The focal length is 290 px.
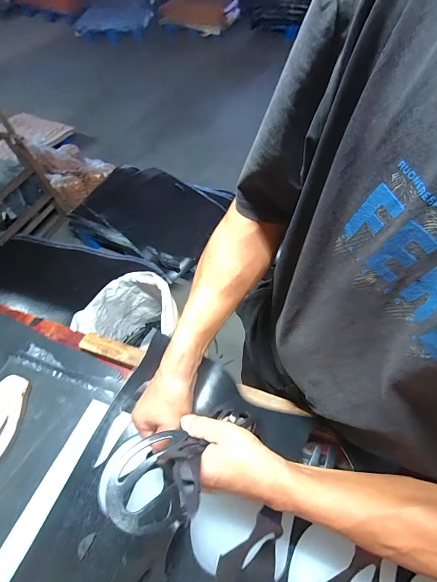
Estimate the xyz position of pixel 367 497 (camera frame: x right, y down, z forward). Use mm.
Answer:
(151, 206, 270)

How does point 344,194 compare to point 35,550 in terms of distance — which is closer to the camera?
point 344,194

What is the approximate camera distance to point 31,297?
1.440 m

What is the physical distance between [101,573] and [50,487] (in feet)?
0.426

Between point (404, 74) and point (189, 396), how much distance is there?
36.0cm

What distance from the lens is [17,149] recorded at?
1765mm

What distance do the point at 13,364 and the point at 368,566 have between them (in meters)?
0.631

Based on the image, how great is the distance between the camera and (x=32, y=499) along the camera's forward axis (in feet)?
1.364

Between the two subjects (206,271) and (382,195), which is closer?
(382,195)

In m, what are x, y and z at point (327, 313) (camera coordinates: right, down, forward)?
(0.113, 0.023, 0.280)

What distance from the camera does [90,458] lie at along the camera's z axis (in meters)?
0.432

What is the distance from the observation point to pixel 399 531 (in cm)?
24.5

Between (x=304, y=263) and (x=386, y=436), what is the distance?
0.624 feet

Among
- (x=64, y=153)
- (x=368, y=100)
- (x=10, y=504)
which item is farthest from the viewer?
(x=64, y=153)

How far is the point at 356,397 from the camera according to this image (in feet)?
0.951

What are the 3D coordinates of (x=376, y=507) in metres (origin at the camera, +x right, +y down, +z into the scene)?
(0.154, 0.209, 0.259)

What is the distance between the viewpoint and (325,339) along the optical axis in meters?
0.304

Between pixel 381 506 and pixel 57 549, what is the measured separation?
39.6 centimetres

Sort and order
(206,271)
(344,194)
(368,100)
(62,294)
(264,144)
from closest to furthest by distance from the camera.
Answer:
(368,100) < (344,194) < (264,144) < (206,271) < (62,294)

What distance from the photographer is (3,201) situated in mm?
1832

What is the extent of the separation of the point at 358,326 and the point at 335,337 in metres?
0.039

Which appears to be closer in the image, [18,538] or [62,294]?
[18,538]

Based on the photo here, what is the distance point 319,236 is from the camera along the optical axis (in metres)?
0.244
